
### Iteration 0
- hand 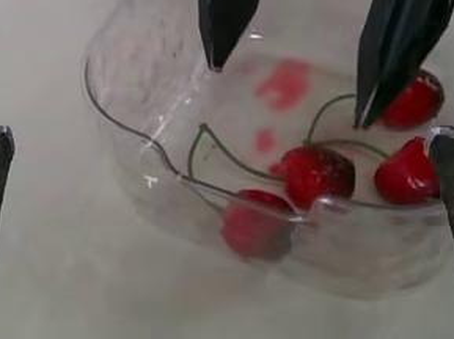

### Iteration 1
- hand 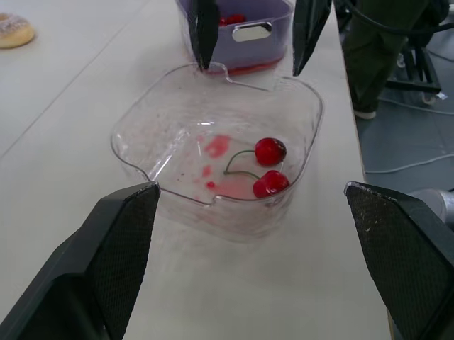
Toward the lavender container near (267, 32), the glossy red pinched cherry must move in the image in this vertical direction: up.
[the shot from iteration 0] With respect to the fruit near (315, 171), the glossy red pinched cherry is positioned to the right in the frame.
